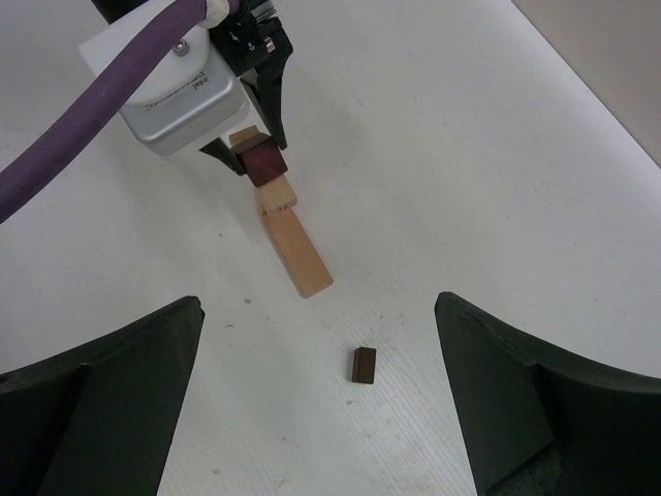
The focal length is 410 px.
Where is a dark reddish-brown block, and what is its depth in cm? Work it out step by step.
Position in the image: (260, 155)
Opposite edges: (249, 138), (273, 178)
Size in the image = sqrt((273 - 249)**2 + (178 - 138)**2) = 47 px
Actual size ~ 3.6 cm
Distance = focal length * actual size / size in the image = 410 * 3.6 / 47 = 31.4 cm
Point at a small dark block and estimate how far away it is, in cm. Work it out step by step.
Position in the image: (364, 355)
Opposite edges: (362, 382), (366, 347)
Size in the image = sqrt((366 - 362)**2 + (382 - 347)**2) = 35 px
Actual size ~ 2.9 cm
Distance = focal length * actual size / size in the image = 410 * 2.9 / 35 = 34.0 cm
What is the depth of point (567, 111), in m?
0.487
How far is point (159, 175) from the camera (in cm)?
40.7
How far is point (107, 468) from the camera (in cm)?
8.8
